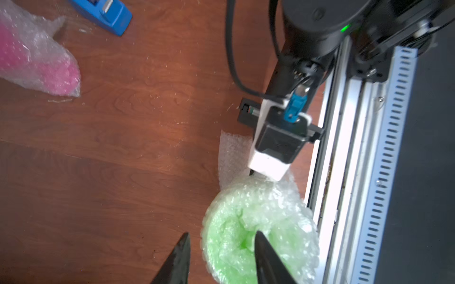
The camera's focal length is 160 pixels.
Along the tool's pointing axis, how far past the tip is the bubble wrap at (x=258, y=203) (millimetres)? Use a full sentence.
Only counting the approach direction, the bubble wrap at (x=258, y=203) is forward of the fingertip plane by 41mm.
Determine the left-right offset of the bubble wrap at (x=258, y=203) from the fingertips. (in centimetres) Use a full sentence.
The left/right gap between the gripper fingers and the bubble wrap at (x=258, y=203) measures 3.0cm right.
